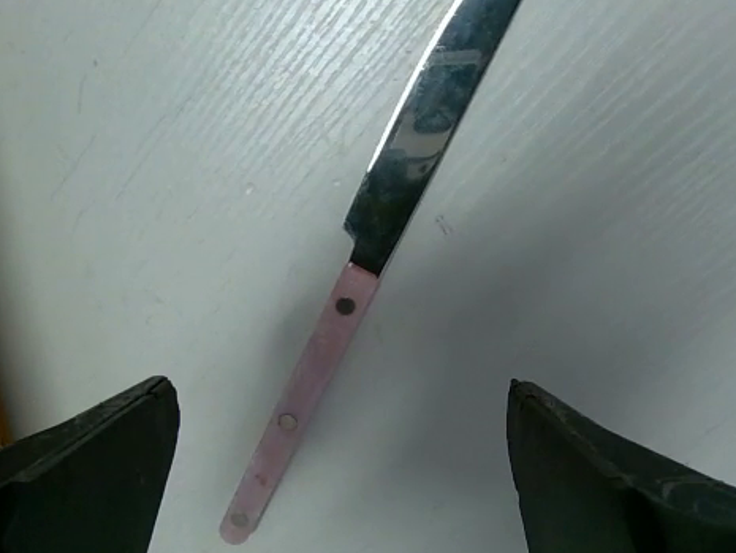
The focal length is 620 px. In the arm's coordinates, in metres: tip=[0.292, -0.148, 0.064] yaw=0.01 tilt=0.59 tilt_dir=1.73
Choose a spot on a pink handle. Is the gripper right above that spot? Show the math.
Pink handle: at (353, 292)
Spot straight below the gripper: (364, 324)
Error right in the picture ≈ -0.003 m
Error up in the picture ≈ 0.011 m
Picture right, in the arm's axes = (cos(yaw), sin(yaw)) = (cos(0.01), sin(0.01)) = (1.000, 0.010)
Picture up, in the arm's axes = (-sin(yaw), cos(yaw)) = (-0.010, 1.000)
Move = error right · picture right + error up · picture up = -0.003 · (1.000, 0.010) + 0.011 · (-0.010, 1.000) = (-0.003, 0.011) m
New position = tip + move = (0.292, -0.148) + (-0.003, 0.011) = (0.289, -0.137) m
Length of the move = √((-0.003)² + 0.011²) = 0.011 m
Lined up (within 0.02 m)? 0.011 < 0.02, so yes
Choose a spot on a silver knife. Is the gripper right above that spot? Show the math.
Silver knife: at (439, 94)
Spot straight below the gripper: (364, 324)
Error right in the picture ≈ 0.022 m
Error up in the picture ≈ 0.070 m
Picture right, in the arm's axes = (cos(yaw), sin(yaw)) = (cos(0.01), sin(0.01)) = (1.000, 0.010)
Picture up, in the arm's axes = (-sin(yaw), cos(yaw)) = (-0.010, 1.000)
Move = error right · picture right + error up · picture up = 0.022 · (1.000, 0.010) + 0.070 · (-0.010, 1.000) = (0.021, 0.070) m
New position = tip + move = (0.292, -0.148) + (0.021, 0.070) = (0.313, -0.078) m
Length of the move = √(0.021² + 0.070²) = 0.073 m
Lined up (within 0.02 m)? 0.073 ≥ 0.02, so no
